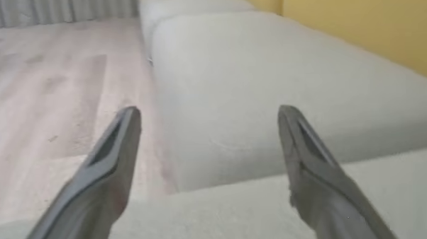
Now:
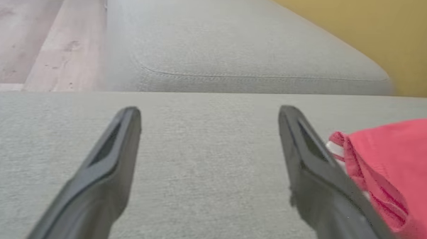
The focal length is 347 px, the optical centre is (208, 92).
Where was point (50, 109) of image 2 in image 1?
[158, 238]
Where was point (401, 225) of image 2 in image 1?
out of view
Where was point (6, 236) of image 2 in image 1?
out of view
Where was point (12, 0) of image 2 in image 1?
[61, 65]
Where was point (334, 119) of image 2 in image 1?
out of view
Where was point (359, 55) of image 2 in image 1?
out of view
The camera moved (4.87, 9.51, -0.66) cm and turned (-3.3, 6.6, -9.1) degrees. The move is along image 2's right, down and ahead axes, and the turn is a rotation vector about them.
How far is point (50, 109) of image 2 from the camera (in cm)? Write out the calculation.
In image 1: (158, 238)
Lens distortion: small
Without the rotation = (158, 238) rotated by (3.3, -6.6, 9.1) degrees = (97, 206)
Parallax in y = 206 - 109 = 97 px
Pixels from centre = 206 - 92 = 114 px
Depth = (focal length * move down - pixels from centre * move ahead) / parallax = (347 * 9.51 - 114 * (-0.66)) / 97 = (3299.97 - (-75.24)) / 97 = 3375.21 / 97 = 34.8 cm
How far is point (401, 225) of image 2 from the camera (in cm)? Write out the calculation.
In image 1: out of view, so can't triangulate
Estimated depth: about 22.4 cm
